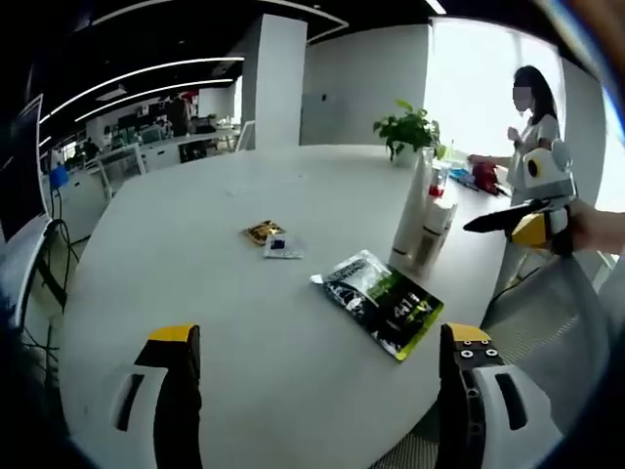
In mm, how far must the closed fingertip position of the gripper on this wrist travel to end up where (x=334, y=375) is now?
102

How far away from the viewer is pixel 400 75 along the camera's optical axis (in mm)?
1943

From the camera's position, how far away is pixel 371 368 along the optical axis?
0.174 m

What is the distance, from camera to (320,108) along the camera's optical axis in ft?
10.152

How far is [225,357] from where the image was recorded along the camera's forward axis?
0.173 metres

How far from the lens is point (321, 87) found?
9.572 ft

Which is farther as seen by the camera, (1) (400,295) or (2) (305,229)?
(2) (305,229)

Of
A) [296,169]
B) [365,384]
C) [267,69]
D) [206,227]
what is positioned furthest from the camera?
[267,69]

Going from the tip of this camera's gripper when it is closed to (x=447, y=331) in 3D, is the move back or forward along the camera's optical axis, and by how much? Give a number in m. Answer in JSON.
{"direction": "back", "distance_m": 0.039}

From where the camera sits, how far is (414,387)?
0.150 m

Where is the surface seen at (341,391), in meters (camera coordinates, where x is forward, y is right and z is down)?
(0.154, 0.023, 0.150)

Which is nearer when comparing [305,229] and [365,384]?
[365,384]

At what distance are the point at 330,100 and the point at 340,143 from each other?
787 mm

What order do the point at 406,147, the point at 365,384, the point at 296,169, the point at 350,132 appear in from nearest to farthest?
the point at 365,384 → the point at 296,169 → the point at 406,147 → the point at 350,132

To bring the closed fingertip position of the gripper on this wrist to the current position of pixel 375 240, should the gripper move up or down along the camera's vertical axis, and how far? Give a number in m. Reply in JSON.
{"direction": "up", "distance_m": 0.038}

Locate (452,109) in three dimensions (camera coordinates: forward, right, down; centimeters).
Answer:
(168.5, 157.8, -144.1)

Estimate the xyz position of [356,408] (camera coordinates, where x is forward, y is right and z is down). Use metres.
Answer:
(0.137, 0.037, 0.162)

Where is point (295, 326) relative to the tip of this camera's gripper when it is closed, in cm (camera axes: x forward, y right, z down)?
(9.2, -2.2, 5.5)

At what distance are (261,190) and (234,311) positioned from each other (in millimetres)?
393

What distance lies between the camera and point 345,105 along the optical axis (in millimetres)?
2753

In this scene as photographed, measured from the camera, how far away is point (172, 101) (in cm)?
275.3

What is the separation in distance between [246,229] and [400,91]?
2.773 metres

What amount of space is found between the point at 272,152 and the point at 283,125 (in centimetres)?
207.8

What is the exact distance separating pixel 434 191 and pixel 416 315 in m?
0.176

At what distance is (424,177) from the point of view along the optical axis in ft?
0.735

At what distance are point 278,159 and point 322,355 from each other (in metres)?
0.830

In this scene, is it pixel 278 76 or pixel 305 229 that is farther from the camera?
pixel 278 76
